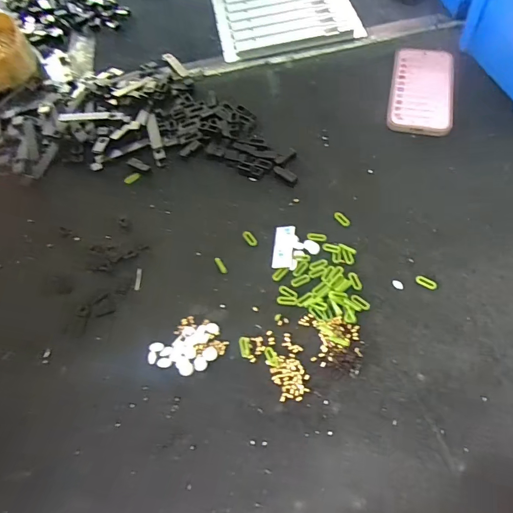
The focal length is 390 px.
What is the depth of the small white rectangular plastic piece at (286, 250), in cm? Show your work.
Edge pixels: (287, 226), (282, 268)
True size across the line of sight ≈ 4.6 cm
Apparent size = √((287 − 282)² + (268 − 226)²) = 42 px
Distance = focal length × true size / apparent size = 390 × 4.6 / 42 = 42.7 cm
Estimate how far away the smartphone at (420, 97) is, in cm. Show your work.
Edge pixels: (421, 49), (421, 135)
True size across the line of sight ≈ 11.7 cm
Apparent size = 135 − 49 = 86 px
Distance = focal length × true size / apparent size = 390 × 11.7 / 86 = 53.1 cm
